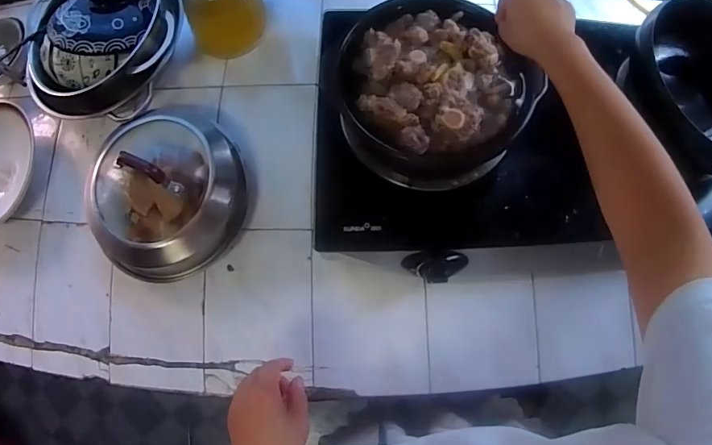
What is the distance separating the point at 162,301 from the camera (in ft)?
2.182

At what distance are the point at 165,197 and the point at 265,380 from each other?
30.8 cm

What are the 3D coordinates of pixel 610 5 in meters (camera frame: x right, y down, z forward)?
(0.481, -0.406, 0.790)

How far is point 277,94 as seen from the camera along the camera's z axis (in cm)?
74.5

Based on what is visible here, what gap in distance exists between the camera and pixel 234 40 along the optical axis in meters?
0.726

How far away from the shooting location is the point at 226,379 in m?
0.639

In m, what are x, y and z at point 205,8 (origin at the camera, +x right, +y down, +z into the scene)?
(-0.229, -0.305, 0.660)

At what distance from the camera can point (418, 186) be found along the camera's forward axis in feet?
2.024

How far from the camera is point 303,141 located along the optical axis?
71.6 centimetres

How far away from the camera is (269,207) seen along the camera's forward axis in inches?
26.80

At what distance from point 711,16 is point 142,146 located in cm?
88.9

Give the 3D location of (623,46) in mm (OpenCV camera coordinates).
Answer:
(424, -272, 670)

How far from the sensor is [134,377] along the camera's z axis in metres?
0.641

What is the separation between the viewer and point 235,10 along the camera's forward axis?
0.671 meters
